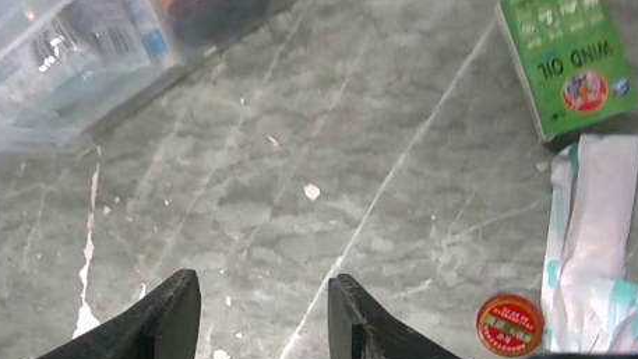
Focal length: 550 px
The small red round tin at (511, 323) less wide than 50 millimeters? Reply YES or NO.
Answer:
YES.
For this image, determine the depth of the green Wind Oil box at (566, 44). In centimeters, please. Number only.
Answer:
20
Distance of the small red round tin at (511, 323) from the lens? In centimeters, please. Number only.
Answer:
22
